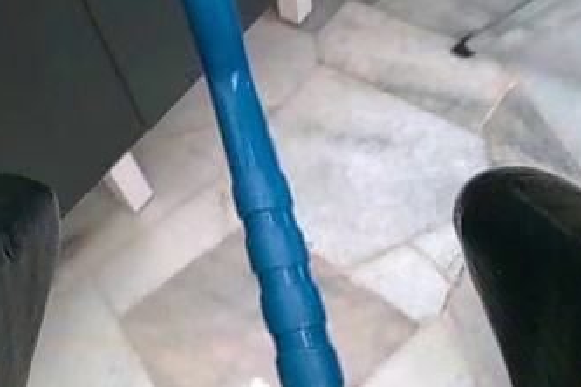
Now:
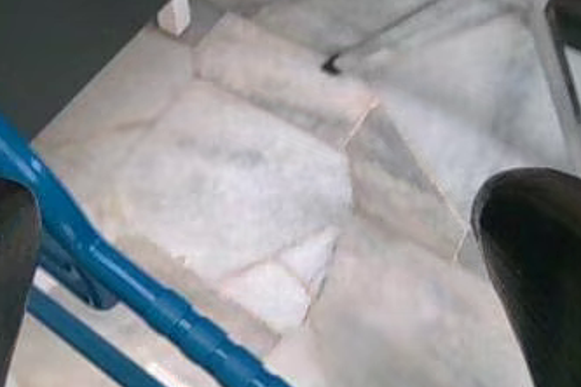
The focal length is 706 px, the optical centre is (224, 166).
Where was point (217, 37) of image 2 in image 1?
[339, 24]
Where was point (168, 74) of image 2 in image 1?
[290, 61]
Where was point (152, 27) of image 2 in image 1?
[271, 15]
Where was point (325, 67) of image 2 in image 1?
[456, 49]
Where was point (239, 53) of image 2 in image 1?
[363, 39]
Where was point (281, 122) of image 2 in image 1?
[410, 106]
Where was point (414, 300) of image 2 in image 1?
hidden
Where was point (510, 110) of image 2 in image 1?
out of view
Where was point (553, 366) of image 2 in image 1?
on the gripper
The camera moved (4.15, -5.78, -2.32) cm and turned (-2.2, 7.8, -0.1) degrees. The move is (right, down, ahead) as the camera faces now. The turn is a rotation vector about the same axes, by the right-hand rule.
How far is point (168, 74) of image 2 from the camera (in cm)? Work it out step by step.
In image 1: (290, 61)
Lens distortion: small
Corrected for the turn = (290, 61) rotated by (2.2, -7.8, 0.1) degrees = (194, 34)
Shift in y = 34 − 74 = -40 px
Pixels from centre = 34 − 166 = -132 px
Depth = (focal length × move down − pixels from centre × move ahead) ÷ shift = (706 × (-5.78) − (-132) × (-2.32)) ÷ (-40) = (-4080.68 − 306.24) ÷ (-40) = -4386.92 ÷ (-40) = 109.7 cm
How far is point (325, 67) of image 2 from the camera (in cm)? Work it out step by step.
In image 1: (456, 49)
Lens distortion: small
Corrected for the turn = (456, 49) rotated by (2.2, -7.8, 0.1) degrees = (355, 26)
Shift in y = 26 − 67 = -41 px
Pixels from centre = 26 − 166 = -140 px
Depth = (focal length × move down − pixels from centre × move ahead) ÷ shift = (706 × (-5.78) − (-140) × (-2.32)) ÷ (-41) = (-4080.68 − 324.8) ÷ (-41) = -4405.48 ÷ (-41) = 107.5 cm
